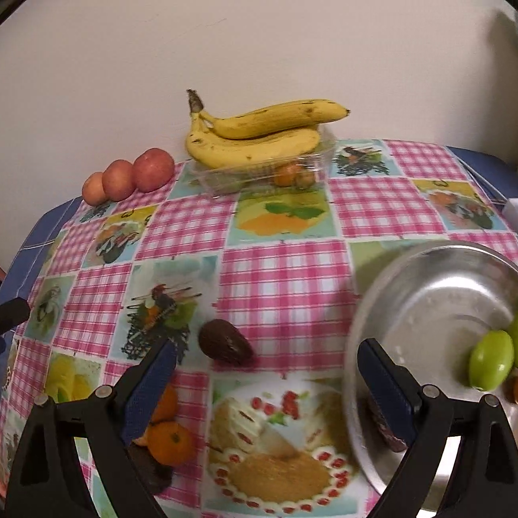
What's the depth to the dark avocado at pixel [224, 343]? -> About 17.4 centimetres
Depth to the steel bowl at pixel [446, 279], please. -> About 18.4 centimetres
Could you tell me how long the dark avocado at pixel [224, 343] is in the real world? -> About 5.0 centimetres
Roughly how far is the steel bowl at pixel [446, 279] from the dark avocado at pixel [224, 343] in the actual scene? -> About 20.5 centimetres
